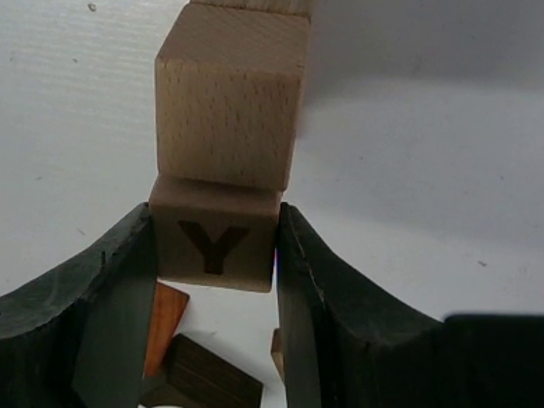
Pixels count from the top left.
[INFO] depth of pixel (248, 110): 112 mm.
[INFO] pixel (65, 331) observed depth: 71 mm.
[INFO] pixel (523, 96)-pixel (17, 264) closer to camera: Pixel (523, 96).
